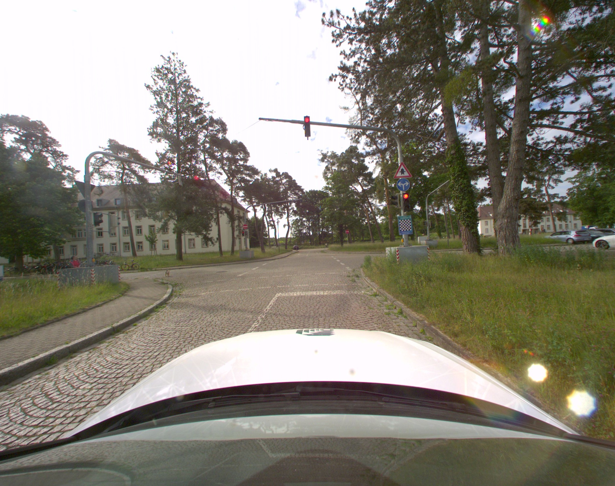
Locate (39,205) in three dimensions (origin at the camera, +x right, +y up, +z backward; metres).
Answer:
(-27.04, 3.56, -22.89)

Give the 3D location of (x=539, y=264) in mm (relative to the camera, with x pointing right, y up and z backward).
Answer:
(6535, -652, -6606)

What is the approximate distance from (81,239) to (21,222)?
39059 millimetres

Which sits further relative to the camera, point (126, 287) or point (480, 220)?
point (480, 220)

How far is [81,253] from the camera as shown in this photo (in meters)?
51.5

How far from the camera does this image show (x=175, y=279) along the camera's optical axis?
13.4m

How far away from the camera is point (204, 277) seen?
44.4ft

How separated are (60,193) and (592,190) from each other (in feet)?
408

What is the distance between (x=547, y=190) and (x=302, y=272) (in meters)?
88.7

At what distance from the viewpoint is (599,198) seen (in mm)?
71432

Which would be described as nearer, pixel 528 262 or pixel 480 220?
pixel 528 262

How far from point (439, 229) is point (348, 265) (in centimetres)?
6878

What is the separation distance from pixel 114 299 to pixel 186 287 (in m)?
2.95

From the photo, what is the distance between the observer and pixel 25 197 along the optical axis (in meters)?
20.7

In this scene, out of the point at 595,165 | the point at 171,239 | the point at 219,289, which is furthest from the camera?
the point at 171,239

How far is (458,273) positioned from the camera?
276 inches

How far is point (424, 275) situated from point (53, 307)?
9.83 meters

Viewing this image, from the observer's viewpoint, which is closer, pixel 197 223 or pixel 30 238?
pixel 197 223

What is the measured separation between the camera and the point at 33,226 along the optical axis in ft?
73.6

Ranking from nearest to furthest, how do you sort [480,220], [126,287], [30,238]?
[126,287] < [480,220] < [30,238]

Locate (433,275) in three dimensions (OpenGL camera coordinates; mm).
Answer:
(3445, -940, -6501)

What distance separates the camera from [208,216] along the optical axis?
25.2 meters

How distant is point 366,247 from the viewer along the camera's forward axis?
32419 mm
